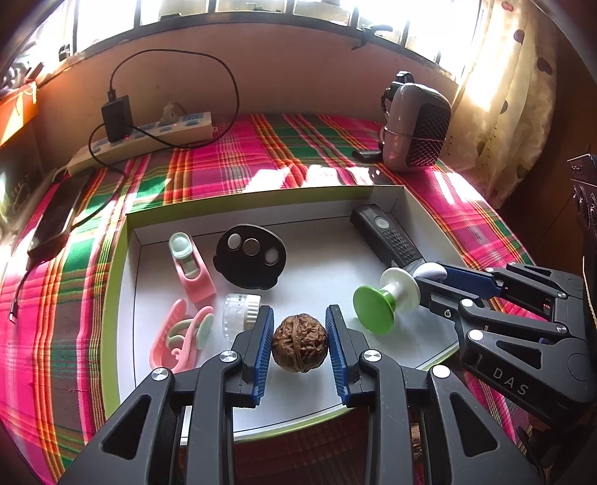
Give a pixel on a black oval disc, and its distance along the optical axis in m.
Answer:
(251,256), 0.143 m

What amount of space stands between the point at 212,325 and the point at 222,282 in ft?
0.110

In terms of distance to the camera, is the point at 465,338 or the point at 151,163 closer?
the point at 465,338

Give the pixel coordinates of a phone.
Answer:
[56,220]

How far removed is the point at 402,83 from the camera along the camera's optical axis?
0.219 m

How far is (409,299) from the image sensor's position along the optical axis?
126 mm

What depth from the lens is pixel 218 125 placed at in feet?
1.087

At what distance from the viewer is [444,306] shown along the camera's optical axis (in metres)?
0.112

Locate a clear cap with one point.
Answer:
[239, 310]

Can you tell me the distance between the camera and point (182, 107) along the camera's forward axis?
1.054ft

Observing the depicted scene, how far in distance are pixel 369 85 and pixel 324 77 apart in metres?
0.115

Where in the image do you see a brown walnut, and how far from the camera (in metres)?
(299, 347), 0.100 metres

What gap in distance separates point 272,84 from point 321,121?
0.403 feet

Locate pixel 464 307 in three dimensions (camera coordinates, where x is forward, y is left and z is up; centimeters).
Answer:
(9.6, -8.8, -2.9)

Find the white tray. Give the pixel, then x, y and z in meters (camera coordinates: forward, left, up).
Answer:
(239, 194), at (0.155, 0.042, 0.042)

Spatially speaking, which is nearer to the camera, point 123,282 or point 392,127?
point 123,282

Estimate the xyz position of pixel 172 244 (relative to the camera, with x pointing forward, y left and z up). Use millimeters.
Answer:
(135, 82, 6)

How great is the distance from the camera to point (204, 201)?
150 mm

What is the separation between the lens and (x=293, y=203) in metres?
0.176

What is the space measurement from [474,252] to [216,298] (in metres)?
0.271

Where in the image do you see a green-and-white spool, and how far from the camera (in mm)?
(384, 299), 120 mm

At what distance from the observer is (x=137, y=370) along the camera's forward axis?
3.92 inches

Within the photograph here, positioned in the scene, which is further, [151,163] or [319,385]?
[151,163]
